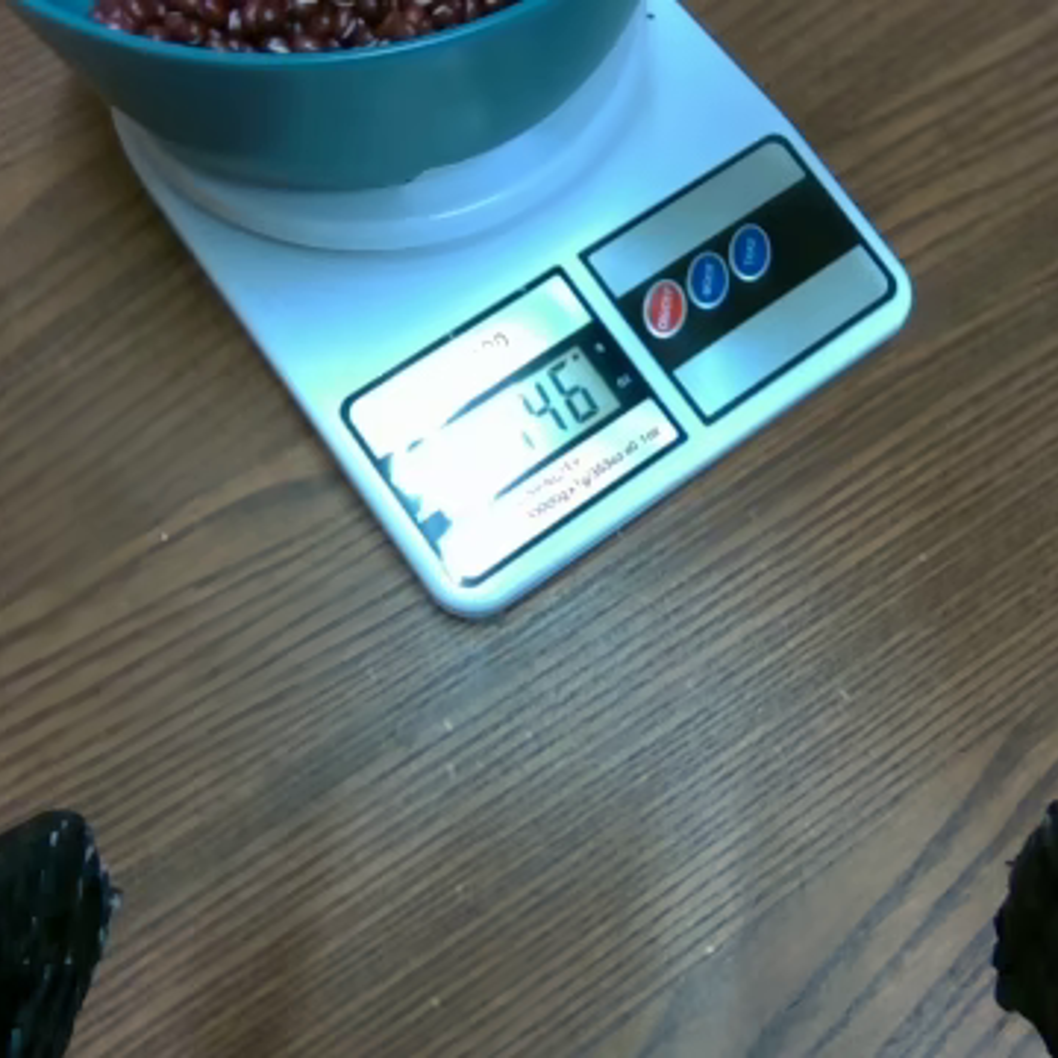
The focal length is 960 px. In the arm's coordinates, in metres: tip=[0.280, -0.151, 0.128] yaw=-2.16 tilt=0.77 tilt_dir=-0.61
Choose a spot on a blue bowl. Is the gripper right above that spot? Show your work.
Blue bowl: pixel (330, 119)
Where the gripper would land: (552, 853)
Offset right in the picture ≈ -0.046 m
Offset up in the picture ≈ 0.134 m
Picture right, in the arm's axes = (cos(yaw), sin(yaw)) = (cos(-2.16), sin(-2.16)) = (-0.556, -0.831)
Picture up, in the arm's axes = (-sin(yaw), cos(yaw)) = (0.831, -0.556)
Move = offset right · picture right + offset up · picture up = -0.046 · (-0.556, -0.831) + 0.134 · (0.831, -0.556) = (0.137, -0.036) m
Goal = tip + move = (0.280, -0.151) + (0.137, -0.036) = (0.417, -0.187) m
Distance to move = √(0.137² + (-0.036)²) = 0.142 m
Lined up (within 0.02 m)? 0.142 ≥ 0.02, so no
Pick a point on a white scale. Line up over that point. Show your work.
White scale: pixel (542, 321)
Where the gripper would land: (552, 853)
Offset right in the picture ≈ -0.005 m
Offset up in the picture ≈ 0.128 m
Picture right, in the arm's axes = (cos(yaw), sin(yaw)) = (cos(-2.16), sin(-2.16)) = (-0.556, -0.831)
Picture up, in the arm's axes = (-sin(yaw), cos(yaw)) = (0.831, -0.556)
Move = offset right · picture right + offset up · picture up = -0.005 · (-0.556, -0.831) + 0.128 · (0.831, -0.556) = (0.109, -0.067) m
Goal = tip + move = (0.280, -0.151) + (0.109, -0.067) = (0.389, -0.218) m
Distance to move = √(0.109² + (-0.067)²) = 0.128 m
Already lined up (within 0.02 m)? 0.128 ≥ 0.02, so no
